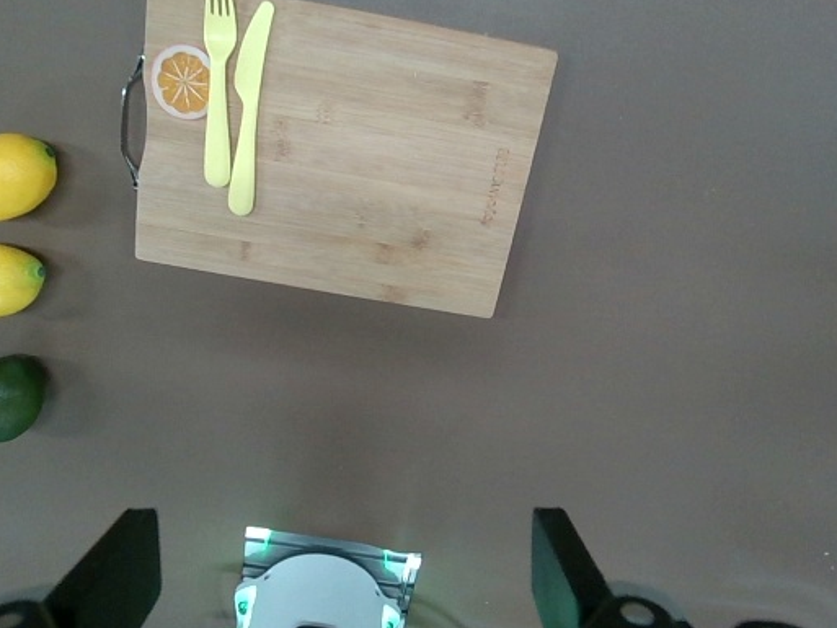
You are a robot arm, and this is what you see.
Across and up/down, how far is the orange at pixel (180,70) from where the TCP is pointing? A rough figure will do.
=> Left 15 centimeters, then up 20 centimeters.
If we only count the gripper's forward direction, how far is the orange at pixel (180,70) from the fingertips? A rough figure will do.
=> 35 centimeters.
